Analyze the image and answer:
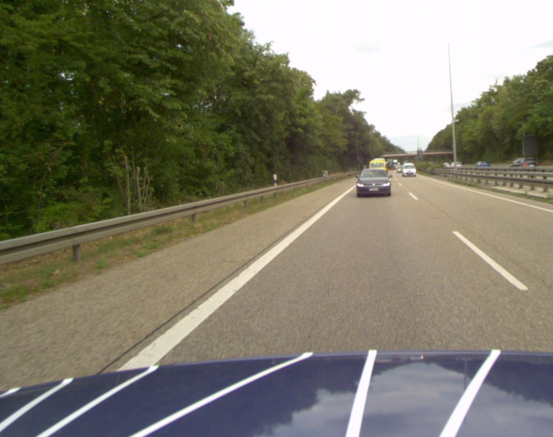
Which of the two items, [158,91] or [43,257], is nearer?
[43,257]

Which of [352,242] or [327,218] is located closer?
[352,242]

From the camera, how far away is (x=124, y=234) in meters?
8.31

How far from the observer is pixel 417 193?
19512 millimetres

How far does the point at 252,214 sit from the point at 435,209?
675 centimetres

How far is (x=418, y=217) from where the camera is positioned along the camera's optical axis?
10957 millimetres

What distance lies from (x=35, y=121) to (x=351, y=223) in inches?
313

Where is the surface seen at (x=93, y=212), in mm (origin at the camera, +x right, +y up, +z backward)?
(-4684, 271, -11578)

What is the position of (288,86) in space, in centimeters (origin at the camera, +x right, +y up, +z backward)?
(80, 838, -2295)

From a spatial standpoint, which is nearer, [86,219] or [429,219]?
[429,219]

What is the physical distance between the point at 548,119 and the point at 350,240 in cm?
4792

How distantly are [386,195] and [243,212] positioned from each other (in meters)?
8.56

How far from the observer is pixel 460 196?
16.9 metres

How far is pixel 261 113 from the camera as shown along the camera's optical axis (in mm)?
22209

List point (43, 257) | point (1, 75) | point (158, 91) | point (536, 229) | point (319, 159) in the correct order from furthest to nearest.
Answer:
point (319, 159), point (158, 91), point (1, 75), point (536, 229), point (43, 257)

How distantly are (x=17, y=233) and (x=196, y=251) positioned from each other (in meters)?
5.01

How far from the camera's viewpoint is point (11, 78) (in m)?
9.40

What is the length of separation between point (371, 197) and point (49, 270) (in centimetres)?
1329

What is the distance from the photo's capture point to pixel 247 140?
84.9 ft

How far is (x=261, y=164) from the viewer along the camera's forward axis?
89.4ft

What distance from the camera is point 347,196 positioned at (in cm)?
1940

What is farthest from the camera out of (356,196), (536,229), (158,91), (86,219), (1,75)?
(356,196)

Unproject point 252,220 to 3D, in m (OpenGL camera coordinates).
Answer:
(-0.63, -0.04, -12.76)
